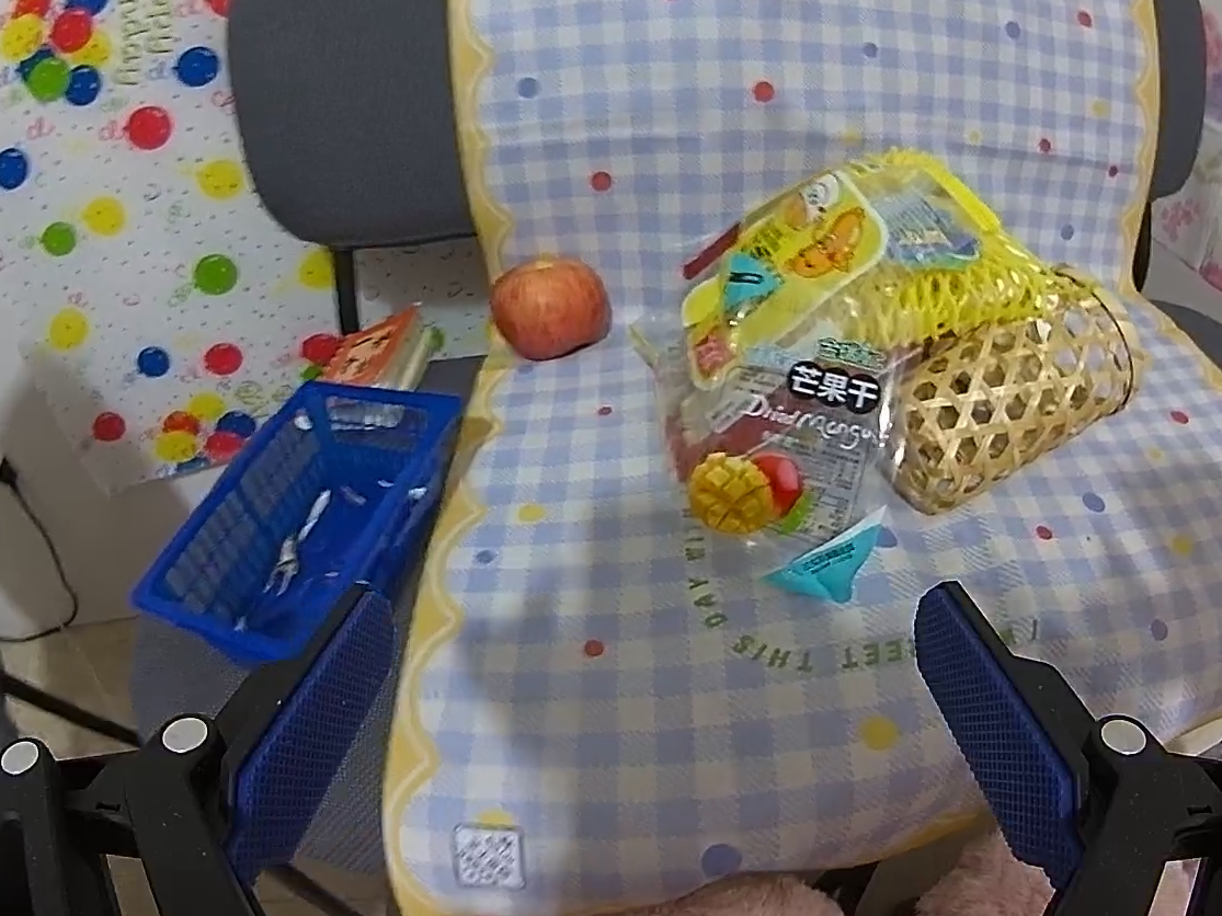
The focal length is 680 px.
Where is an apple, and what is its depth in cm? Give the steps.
Position in the image: (550, 306)
Edge pixels: (497, 328), (603, 285)
Apparent size = √((603 − 497)² + (328 − 285)²) = 114 px
Real size ≈ 8.0 cm
Distance from the camera = focal length × real size / apparent size = 680 × 8.0 / 114 = 47.7 cm
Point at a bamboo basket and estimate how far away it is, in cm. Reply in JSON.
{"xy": [989, 399], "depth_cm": 28.2}
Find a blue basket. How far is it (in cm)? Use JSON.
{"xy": [380, 448], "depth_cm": 36.7}
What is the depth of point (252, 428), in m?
0.679
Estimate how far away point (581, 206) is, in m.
0.468
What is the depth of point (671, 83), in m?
0.419
